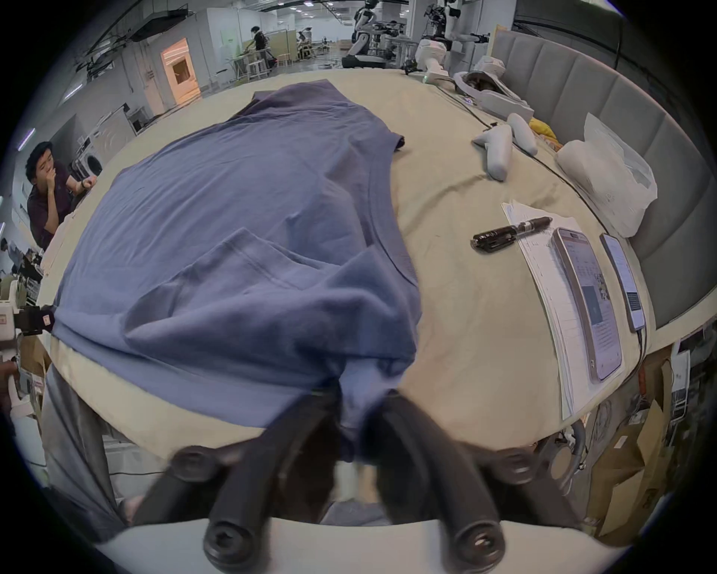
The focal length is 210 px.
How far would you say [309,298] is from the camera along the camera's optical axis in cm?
10.3

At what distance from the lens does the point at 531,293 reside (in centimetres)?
13.6

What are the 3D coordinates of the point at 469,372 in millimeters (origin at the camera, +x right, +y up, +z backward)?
(68, -53, -113)

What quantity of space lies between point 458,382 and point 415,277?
0.237 ft

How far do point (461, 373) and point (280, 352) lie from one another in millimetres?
105

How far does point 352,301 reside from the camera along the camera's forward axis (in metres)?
0.104

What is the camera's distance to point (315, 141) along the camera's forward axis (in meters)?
0.220

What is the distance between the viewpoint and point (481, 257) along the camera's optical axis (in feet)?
0.487

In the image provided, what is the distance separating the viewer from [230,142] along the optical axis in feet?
0.769

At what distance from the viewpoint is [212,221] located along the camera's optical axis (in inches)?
6.37

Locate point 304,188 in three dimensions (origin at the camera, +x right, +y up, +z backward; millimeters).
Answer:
(-50, 91, -178)

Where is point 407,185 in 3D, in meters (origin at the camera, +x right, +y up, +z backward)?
(0.046, 0.096, -0.182)

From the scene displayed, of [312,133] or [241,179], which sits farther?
[312,133]

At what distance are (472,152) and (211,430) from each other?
1.289 feet

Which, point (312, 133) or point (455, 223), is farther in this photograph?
point (312, 133)

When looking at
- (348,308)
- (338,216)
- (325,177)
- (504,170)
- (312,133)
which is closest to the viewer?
(348,308)

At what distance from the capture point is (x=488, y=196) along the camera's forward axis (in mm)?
183

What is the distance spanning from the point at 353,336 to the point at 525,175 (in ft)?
1.065

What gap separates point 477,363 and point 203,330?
0.538ft

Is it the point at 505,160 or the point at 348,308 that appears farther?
the point at 505,160

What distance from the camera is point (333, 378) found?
0.347 ft

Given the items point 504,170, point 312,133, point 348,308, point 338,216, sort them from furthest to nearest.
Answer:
point 312,133 > point 504,170 > point 338,216 > point 348,308

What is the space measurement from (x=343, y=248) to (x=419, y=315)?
6.4cm
